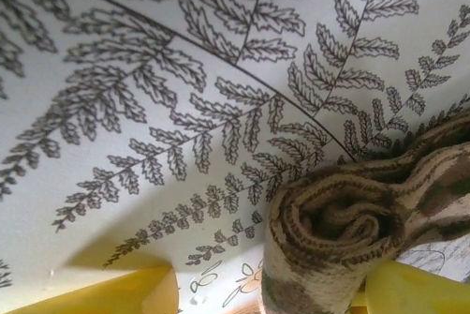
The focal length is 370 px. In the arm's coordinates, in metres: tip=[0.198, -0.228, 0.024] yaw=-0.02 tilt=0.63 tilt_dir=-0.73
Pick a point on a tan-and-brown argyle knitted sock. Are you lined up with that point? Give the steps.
Tan-and-brown argyle knitted sock: pixel (344, 219)
Where the gripper would land if lowered straight down: (270, 276)
Gap right in the picture ≈ 0.020 m
Gap up in the picture ≈ 0.014 m
Picture right, in the arm's axes = (cos(yaw), sin(yaw)) = (cos(-0.02), sin(-0.02)) = (1.000, -0.020)
Picture up, in the arm's axes = (-sin(yaw), cos(yaw)) = (0.020, 1.000)
Move = gap right × picture right + gap up × picture up = 0.020 × (1.000, -0.020) + 0.014 × (0.020, 1.000) = (0.020, 0.014) m
Goal = tip + move = (0.198, -0.228) + (0.020, 0.014) = (0.218, -0.214) m
Length of the move = √(0.020² + 0.014²) = 0.024 m
Lined up (within 0.02 m)? 0.024 ≥ 0.02, so no
